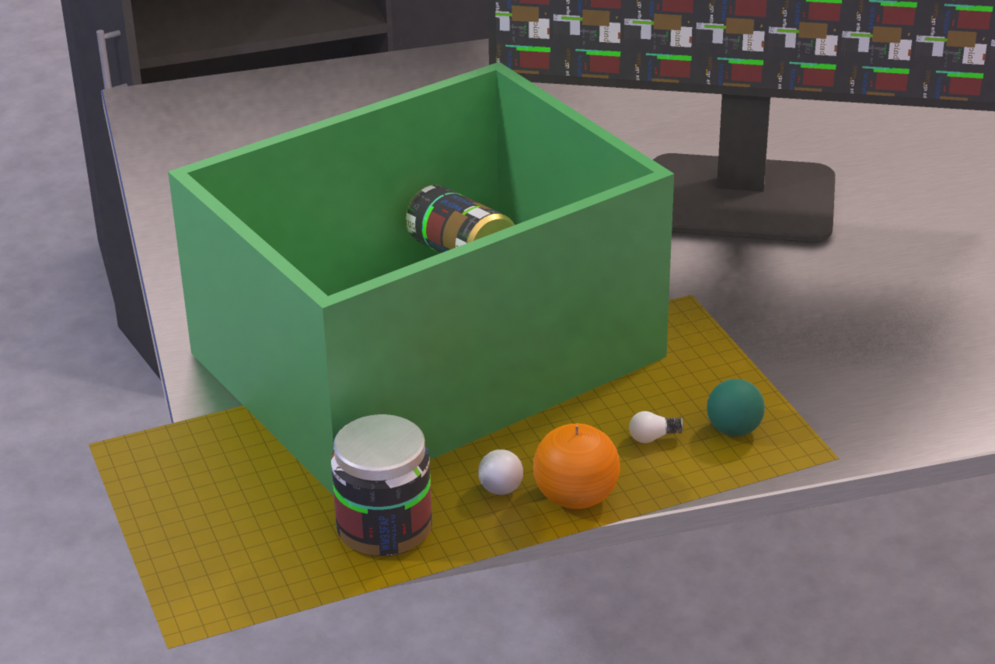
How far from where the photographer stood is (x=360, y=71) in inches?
102.02

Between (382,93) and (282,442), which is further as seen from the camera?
(382,93)

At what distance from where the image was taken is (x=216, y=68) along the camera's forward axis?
143.11 inches

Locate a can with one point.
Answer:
[450, 218]

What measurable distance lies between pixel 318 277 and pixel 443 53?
0.631 metres

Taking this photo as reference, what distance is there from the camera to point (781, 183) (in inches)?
91.21

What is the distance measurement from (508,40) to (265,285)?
1.794 ft

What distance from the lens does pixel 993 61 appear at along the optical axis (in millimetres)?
2150

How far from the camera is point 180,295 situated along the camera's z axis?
2157mm

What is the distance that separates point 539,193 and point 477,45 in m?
0.585

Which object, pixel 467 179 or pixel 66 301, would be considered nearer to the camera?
pixel 467 179

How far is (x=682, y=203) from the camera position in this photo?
7.487 ft

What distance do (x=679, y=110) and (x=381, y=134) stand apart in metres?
0.563

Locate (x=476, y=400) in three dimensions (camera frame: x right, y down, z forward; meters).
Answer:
(-0.020, 0.066, 1.908)

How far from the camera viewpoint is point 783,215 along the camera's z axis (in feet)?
7.401

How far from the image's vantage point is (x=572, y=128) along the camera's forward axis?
6.631 ft

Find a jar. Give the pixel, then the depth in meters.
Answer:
[382,485], 1.742 meters

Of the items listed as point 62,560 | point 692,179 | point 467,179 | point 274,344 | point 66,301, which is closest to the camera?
point 274,344

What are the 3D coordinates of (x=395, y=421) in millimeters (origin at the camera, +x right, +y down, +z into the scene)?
(-93, 82, 1789)
